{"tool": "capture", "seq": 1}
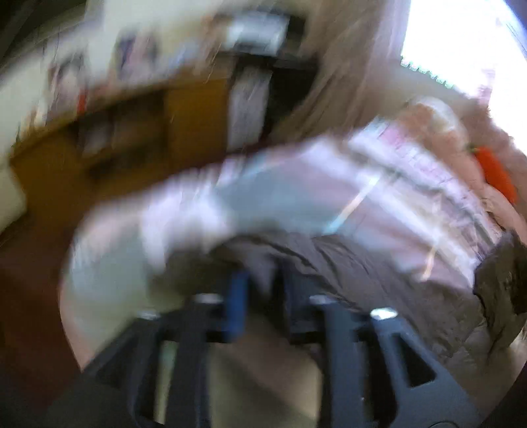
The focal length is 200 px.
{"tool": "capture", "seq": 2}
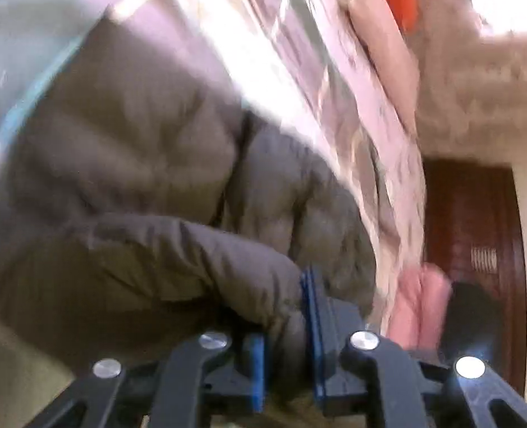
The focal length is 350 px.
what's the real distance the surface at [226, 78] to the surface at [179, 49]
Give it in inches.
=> approx. 3 inches
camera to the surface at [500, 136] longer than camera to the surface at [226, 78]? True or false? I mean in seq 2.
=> true
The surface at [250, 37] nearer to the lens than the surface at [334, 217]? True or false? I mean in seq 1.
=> false
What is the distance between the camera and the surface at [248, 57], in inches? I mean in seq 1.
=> approx. 33 inches
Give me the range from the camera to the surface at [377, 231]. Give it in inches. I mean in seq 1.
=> approx. 11 inches
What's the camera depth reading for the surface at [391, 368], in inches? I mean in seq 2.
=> approx. 3 inches
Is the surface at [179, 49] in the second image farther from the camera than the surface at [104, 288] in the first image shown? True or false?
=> true
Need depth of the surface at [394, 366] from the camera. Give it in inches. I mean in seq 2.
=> approx. 3 inches
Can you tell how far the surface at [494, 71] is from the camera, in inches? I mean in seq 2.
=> approx. 45 inches
